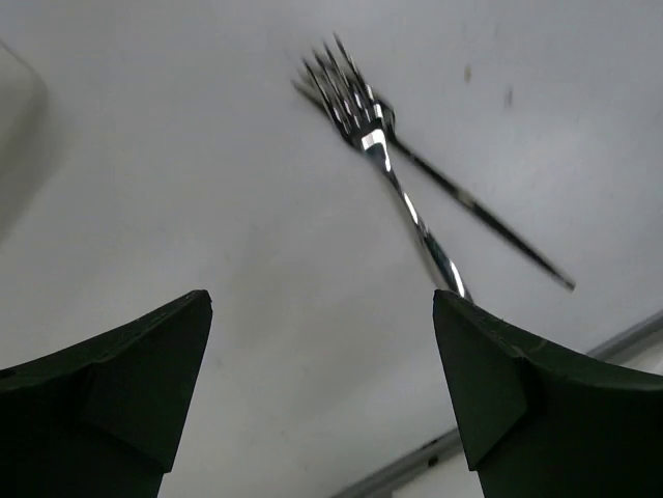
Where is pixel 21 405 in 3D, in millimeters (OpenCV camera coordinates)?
(-48, 23, 61)

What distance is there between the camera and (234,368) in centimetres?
30.1

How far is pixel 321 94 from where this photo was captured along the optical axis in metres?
0.227

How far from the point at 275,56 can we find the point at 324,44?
2.8cm

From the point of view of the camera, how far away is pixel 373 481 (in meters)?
0.341

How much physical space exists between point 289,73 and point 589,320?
253 mm

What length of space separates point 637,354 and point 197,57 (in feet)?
1.132

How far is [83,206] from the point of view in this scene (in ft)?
0.845

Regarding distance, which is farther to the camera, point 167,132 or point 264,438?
point 264,438

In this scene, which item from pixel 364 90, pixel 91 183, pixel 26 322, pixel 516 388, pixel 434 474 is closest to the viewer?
pixel 516 388

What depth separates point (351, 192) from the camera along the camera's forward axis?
0.248 meters

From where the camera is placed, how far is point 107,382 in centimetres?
8.4

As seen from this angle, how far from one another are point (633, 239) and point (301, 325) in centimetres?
22.2

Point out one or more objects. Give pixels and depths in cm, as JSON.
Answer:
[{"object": "silver fork", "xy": [388, 166], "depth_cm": 24.1}, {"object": "slimmer dark fork", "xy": [477, 213], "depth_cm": 25.0}]

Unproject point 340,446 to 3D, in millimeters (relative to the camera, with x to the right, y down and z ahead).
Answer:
(5, 155, 327)

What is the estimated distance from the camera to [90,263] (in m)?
0.272

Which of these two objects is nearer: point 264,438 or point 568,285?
point 568,285

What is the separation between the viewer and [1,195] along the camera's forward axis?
0.256 meters
